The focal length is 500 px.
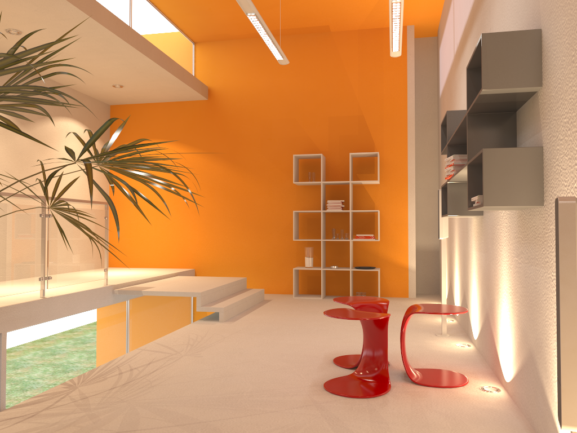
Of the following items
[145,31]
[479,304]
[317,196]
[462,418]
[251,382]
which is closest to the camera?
[462,418]

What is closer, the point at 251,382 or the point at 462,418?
the point at 462,418

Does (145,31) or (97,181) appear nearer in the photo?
(145,31)

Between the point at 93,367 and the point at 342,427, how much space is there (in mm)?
3580

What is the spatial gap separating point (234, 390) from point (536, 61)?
2354mm

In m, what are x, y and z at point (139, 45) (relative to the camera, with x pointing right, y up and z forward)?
(-1.67, 1.92, 5.61)

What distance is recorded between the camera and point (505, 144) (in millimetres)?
2687

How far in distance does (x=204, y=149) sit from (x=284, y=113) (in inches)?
53.0

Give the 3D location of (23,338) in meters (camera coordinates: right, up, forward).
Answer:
(-2.21, -1.02, 4.17)

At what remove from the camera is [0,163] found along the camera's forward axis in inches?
228

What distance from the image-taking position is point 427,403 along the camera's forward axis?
8.97 ft

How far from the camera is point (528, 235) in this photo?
245cm

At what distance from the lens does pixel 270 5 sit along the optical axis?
646 centimetres

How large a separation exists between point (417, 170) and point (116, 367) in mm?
5400

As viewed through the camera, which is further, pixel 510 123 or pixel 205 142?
pixel 205 142

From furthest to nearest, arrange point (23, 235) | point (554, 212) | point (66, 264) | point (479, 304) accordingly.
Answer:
point (66, 264)
point (23, 235)
point (479, 304)
point (554, 212)

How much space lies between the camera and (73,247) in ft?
15.8

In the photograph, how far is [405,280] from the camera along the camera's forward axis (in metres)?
7.02

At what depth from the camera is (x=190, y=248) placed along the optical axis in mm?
7689

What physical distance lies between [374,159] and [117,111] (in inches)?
163

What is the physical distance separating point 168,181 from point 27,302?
1921mm

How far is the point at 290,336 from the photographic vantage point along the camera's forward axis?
4.47 metres

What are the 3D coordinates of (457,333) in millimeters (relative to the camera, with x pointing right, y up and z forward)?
(1556, -1074, 4591)
